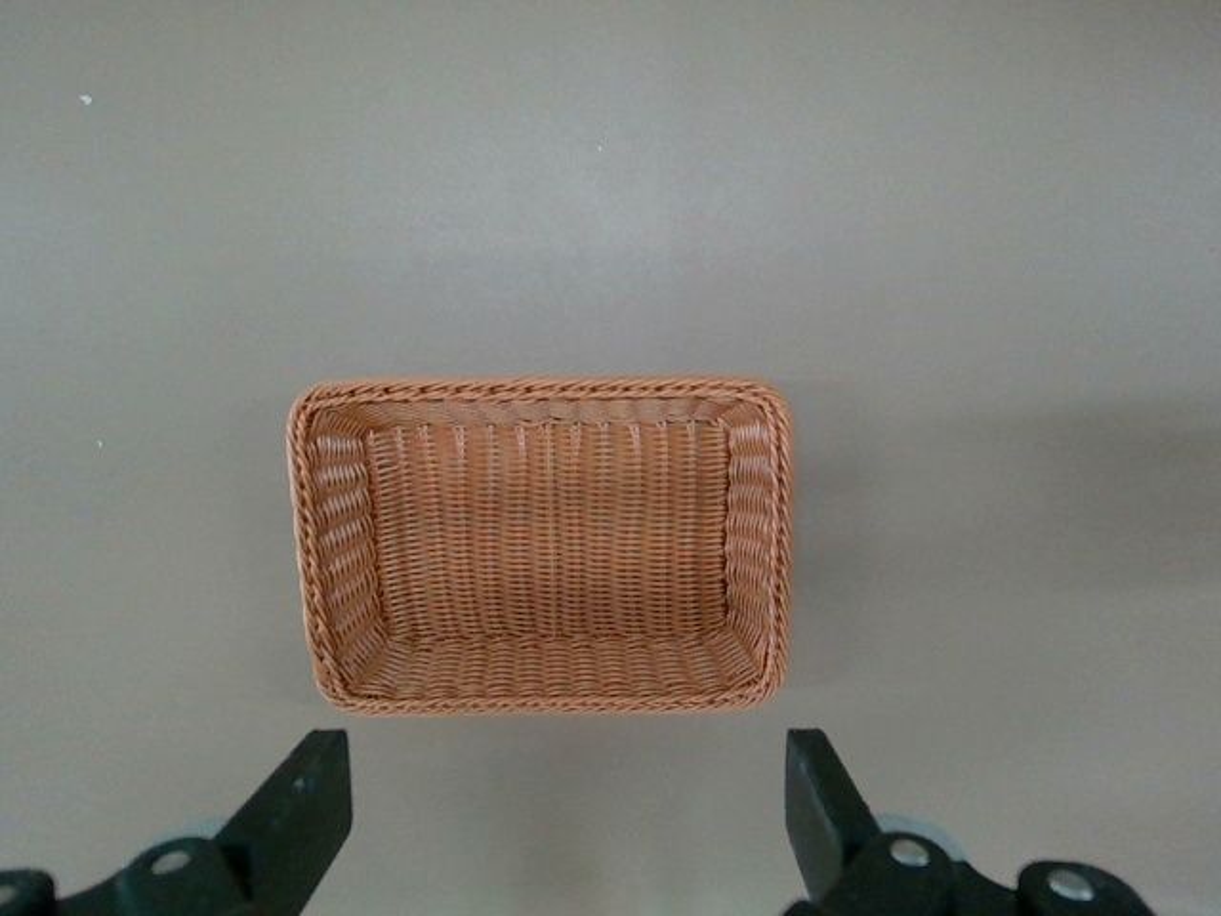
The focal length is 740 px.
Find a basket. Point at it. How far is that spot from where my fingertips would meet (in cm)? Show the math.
Where the fingertips would meet: pixel (570, 746), depth ≈ 16.4 cm
Basket: pixel (523, 544), depth ≈ 57.1 cm
Ahead = object depth - fingertip depth = 57.1 - 16.4 = 40.7 cm
Right of the fingertips ≈ -6.1 cm
Down from the fingertips ≈ -0.2 cm
Distance = sqrt(ahead^2 + right^2 + down^2) = sqrt(40.7^2 + (-6.1)^2 + (-0.2)^2) = 41.2 cm
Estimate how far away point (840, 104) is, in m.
0.519
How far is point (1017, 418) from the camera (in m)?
0.560
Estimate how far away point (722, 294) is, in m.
0.542
